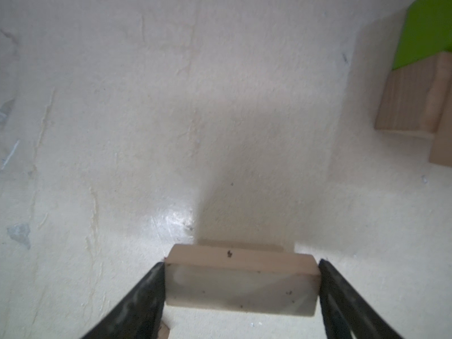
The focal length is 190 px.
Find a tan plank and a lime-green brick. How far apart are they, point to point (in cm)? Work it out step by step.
Tan plank: at (219, 278), depth ≈ 9.0 cm
Lime-green brick: at (438, 20), depth ≈ 7.9 cm
Gap in the image plane ≈ 14.0 cm
Depth gap = 9.0 - 7.9 = 1.1 cm
Distance = sqrt(gap in the image plane^2 + depth gap^2) = sqrt(14.0^2 + 1.1^2) = 14.0 cm
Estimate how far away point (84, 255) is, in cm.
12.8
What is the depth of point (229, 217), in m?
0.12
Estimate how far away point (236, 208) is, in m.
0.12
